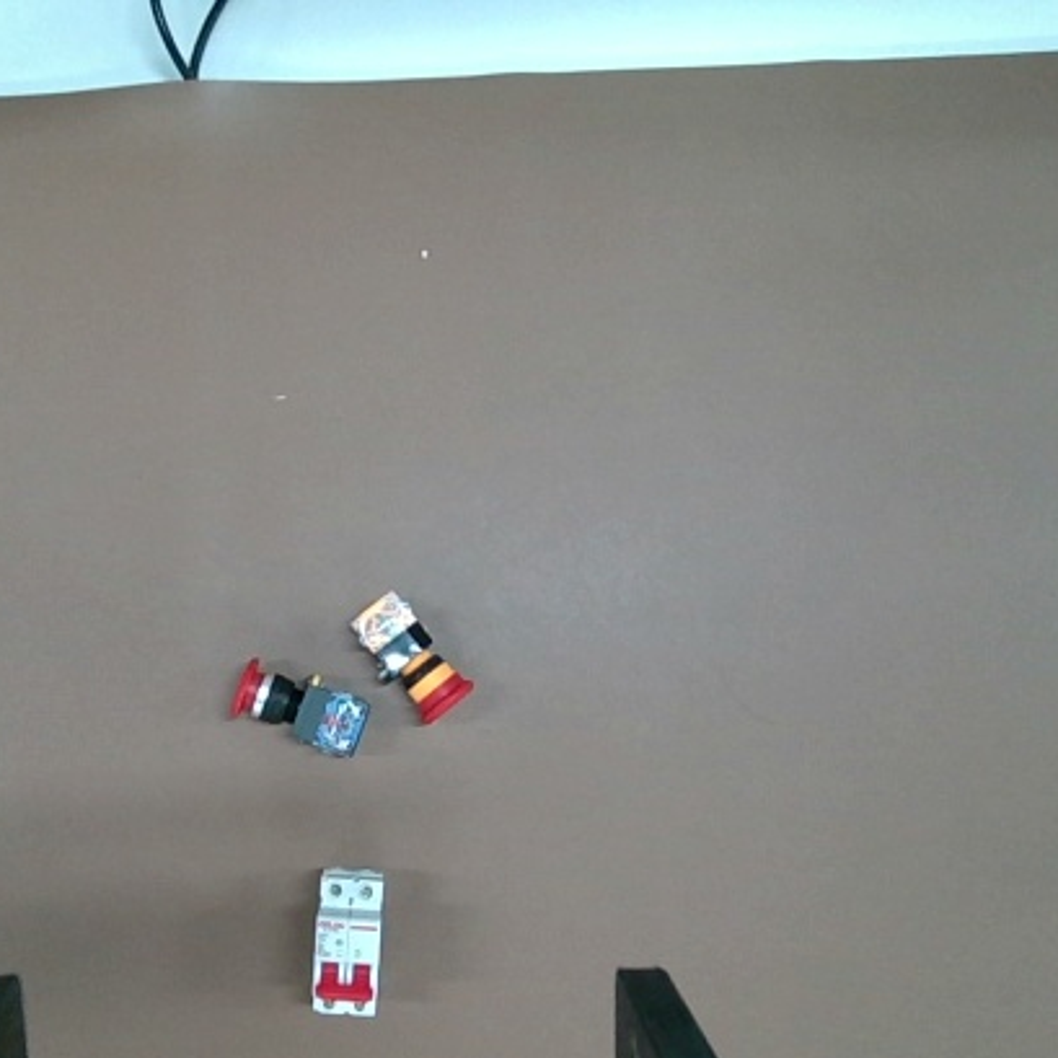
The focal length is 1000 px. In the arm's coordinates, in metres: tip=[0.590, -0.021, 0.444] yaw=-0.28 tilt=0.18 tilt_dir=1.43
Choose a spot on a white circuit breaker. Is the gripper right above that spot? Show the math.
White circuit breaker: pixel (355, 893)
Going straight down, the gripper lands at: (381, 765)
Offset right in the picture ≈ -0.015 m
Offset up in the picture ≈ -0.069 m
Picture right, in the arm's axes = (cos(yaw), sin(yaw)) = (cos(-0.28), sin(-0.28)) = (0.961, -0.276)
Picture up, in the arm's axes = (-sin(yaw), cos(yaw)) = (0.276, 0.961)
Move = offset right · picture right + offset up · picture up = -0.015 · (0.961, -0.276) + (-0.069) · (0.276, 0.961) = (-0.033, -0.062) m
Target = tip + move = (0.590, -0.021) + (-0.033, -0.062) = (0.557, -0.083) m
Length of the move = √((-0.033)² + (-0.062)²) = 0.070 m
Lined up (within 0.02 m)? 0.070 ≥ 0.02, so no
